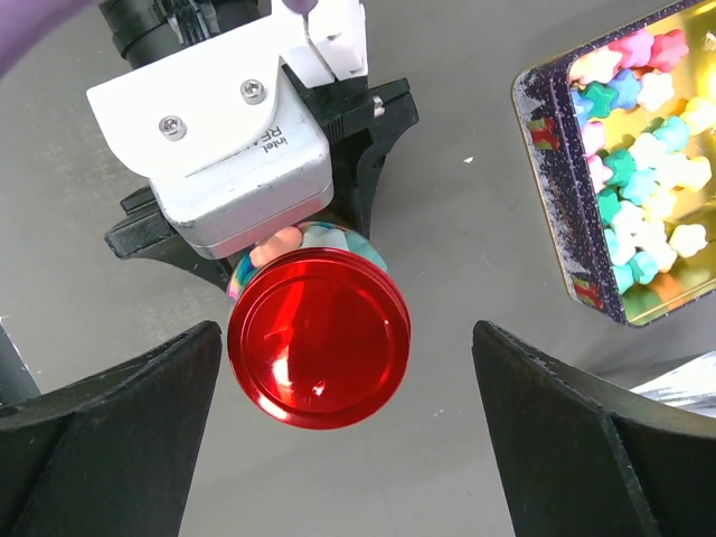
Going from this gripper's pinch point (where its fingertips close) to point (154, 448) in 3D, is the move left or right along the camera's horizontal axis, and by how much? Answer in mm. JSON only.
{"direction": "left", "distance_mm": 42}

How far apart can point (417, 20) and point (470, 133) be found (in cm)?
7.3

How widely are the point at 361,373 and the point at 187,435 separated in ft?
0.198

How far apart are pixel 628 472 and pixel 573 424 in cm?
1.6

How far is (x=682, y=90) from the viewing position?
290 millimetres

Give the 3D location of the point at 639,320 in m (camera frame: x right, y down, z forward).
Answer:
(0.181, 0.031, 0.279)

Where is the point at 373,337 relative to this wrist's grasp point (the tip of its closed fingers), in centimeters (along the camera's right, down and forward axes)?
(0.9, 0.2, 0.3)

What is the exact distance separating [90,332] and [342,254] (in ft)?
0.661

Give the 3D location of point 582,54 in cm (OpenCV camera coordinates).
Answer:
(11.4, -11.1, 22.1)

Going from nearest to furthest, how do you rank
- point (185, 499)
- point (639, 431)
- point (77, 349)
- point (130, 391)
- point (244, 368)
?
point (639, 431), point (130, 391), point (185, 499), point (244, 368), point (77, 349)

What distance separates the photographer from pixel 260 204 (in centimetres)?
10.6

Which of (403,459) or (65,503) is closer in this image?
(65,503)

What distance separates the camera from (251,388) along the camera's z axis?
0.490 feet

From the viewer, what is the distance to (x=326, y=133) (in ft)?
0.351

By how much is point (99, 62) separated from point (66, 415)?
22.7cm

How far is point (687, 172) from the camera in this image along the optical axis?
29.2 centimetres

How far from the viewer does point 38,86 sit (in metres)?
0.228

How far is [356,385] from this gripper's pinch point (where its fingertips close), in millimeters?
21

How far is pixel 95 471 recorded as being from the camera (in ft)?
0.249

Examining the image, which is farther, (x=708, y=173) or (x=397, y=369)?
(x=708, y=173)

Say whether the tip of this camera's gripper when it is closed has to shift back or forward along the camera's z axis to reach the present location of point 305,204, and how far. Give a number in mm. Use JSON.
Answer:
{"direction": "back", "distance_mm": 34}

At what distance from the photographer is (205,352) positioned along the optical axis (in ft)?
0.427

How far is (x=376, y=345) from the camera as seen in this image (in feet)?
0.502

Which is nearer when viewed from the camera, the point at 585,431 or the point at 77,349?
the point at 585,431

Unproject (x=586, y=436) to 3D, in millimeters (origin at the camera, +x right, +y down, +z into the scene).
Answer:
(40, 29, 76)

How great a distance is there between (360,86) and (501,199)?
8.24 inches

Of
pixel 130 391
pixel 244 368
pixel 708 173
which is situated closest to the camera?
pixel 130 391
